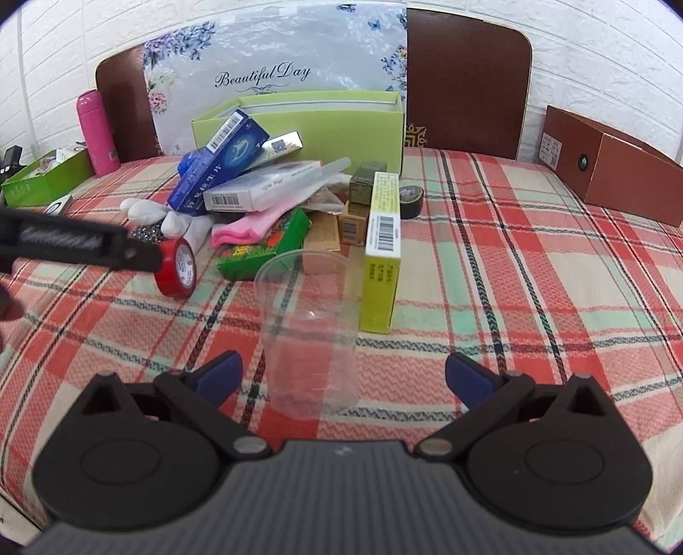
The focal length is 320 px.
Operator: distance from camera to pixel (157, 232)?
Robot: 25 centimetres
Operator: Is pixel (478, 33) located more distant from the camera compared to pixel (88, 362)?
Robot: Yep
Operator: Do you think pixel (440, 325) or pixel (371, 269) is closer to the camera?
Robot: Pixel (371, 269)
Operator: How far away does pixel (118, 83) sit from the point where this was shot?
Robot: 45 centimetres
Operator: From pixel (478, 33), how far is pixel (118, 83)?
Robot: 70 centimetres
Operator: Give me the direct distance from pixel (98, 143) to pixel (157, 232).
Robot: 48 centimetres
